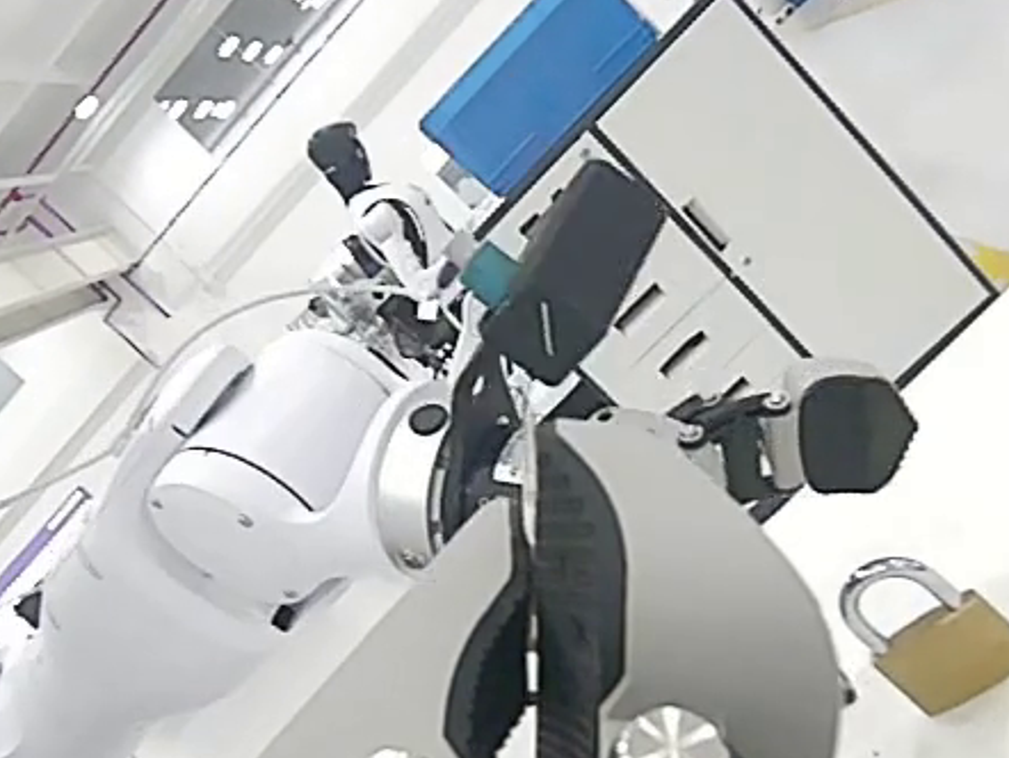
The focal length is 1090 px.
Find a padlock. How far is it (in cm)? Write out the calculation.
Pixel: (937, 635)
Edge pixels: (883, 675), (968, 590)
Apparent size = √((968 − 883)² + (675 − 590)²) = 120 px
True size ≈ 4.2 cm
Depth = focal length × true size / apparent size = 1090 × 4.2 / 120 = 38.1 cm
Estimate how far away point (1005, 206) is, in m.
2.78
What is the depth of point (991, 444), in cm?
48.1
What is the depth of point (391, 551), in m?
0.41
